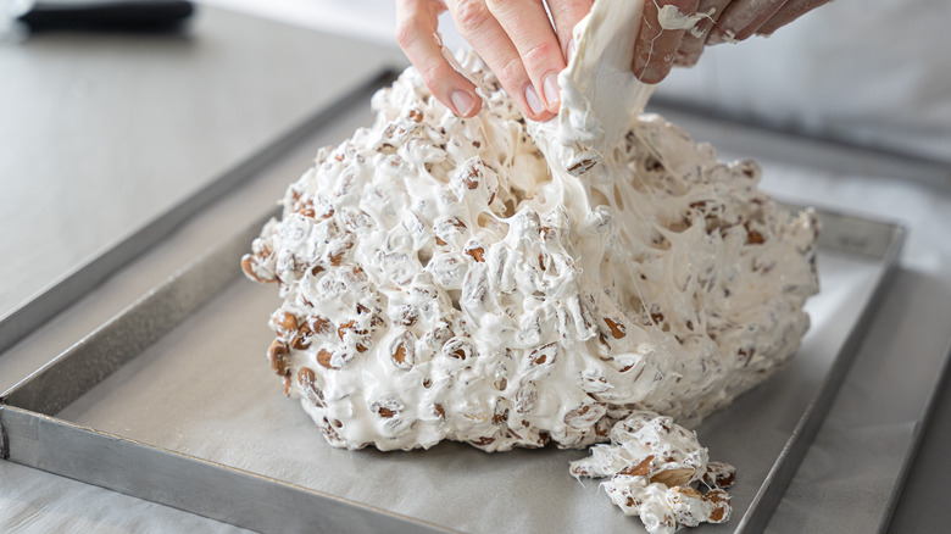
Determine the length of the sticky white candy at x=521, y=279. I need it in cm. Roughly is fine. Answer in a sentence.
Based on the photo, the length of the sticky white candy at x=521, y=279 is estimated at 28 cm.
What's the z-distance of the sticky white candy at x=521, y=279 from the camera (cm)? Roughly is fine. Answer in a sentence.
The z-distance from the camera to the sticky white candy at x=521, y=279 is 73 cm.
